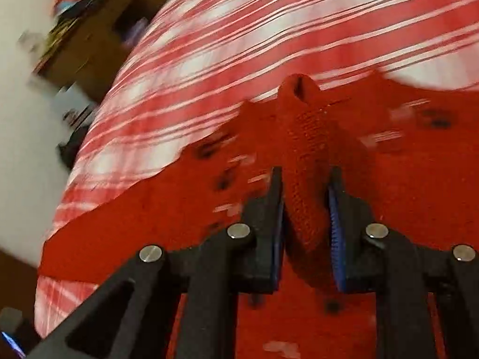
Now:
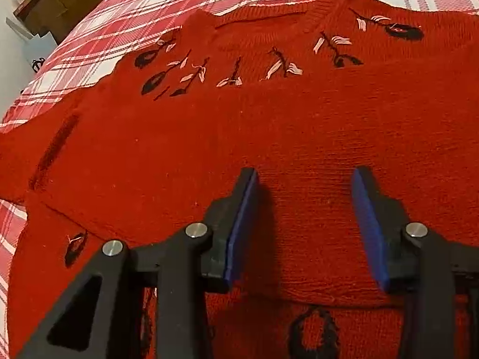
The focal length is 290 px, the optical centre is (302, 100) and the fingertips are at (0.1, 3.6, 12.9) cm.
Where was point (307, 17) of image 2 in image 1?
[353, 105]
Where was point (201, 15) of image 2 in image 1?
[251, 104]
